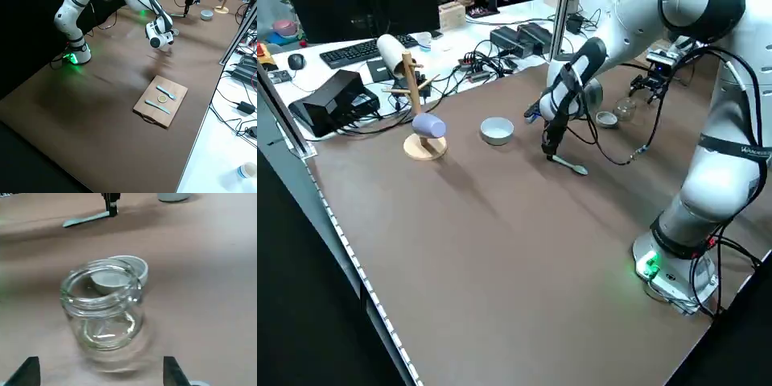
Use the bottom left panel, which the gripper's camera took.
Q: Is the bottle @ column 103, row 307 beyond where the jaws end up after a 0.04 m advance along their pointing direction? Return a boolean.
A: true
Q: Is the pointing axis of your fingers within 0.04 m of the bottle @ column 103, row 307? Return a boolean.
A: true
